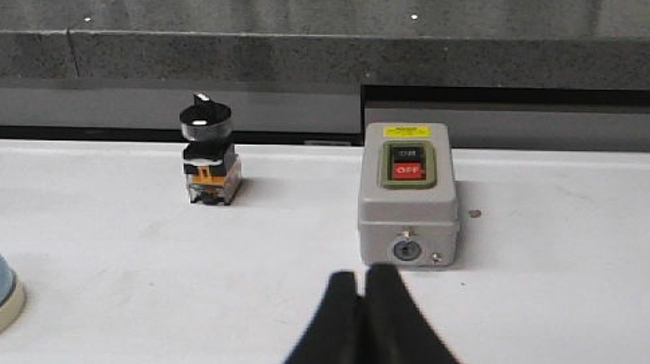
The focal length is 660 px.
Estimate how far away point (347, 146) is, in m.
0.543
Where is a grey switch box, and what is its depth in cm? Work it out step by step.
Pixel: (408, 194)
Opposite edges: (359, 195), (456, 195)
Span in pixels = 456 - 359 = 97 px
True span: about 5.6 cm
Depth = focal length * true span / span in pixels = 660 * 5.6 / 97 = 38.1 cm
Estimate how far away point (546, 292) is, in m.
0.381
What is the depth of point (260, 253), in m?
0.418
